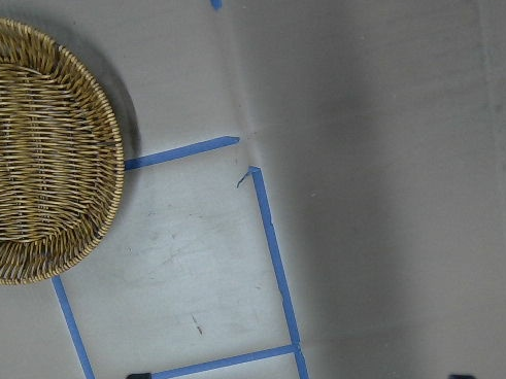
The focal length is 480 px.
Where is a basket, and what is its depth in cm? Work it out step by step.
Pixel: (5, 94)
Endpoints: (20, 24), (20, 283)
Apparent size = 283 - 24 = 259 px
Real size: about 24.4 cm
Depth = focal length * real size / apparent size = 480 * 24.4 / 259 = 45.2 cm
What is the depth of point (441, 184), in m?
0.483
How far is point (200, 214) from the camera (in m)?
0.492
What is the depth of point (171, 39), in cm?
45.4
